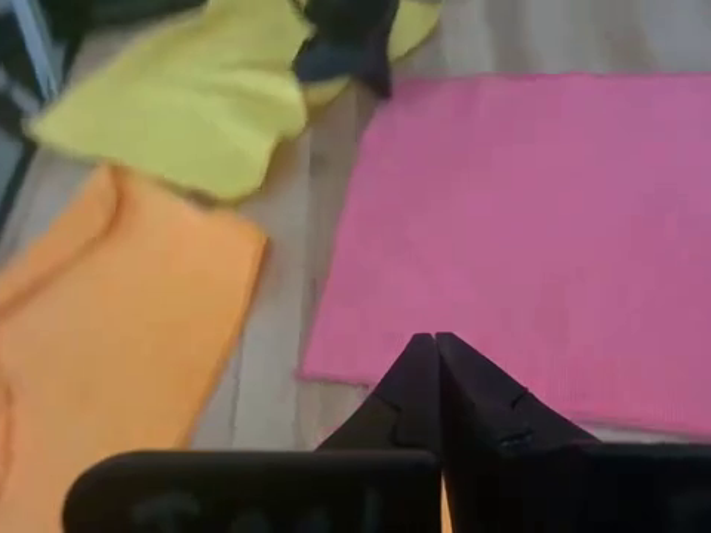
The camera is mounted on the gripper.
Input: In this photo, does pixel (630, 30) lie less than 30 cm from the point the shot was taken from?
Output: no
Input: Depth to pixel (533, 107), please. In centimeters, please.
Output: 39.9 cm
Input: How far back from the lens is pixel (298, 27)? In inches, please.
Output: 19.8 in
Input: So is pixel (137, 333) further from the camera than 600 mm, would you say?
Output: no
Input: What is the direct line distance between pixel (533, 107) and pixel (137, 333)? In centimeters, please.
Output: 37.3 cm
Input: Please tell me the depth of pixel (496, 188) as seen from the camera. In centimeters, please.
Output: 36.9 cm
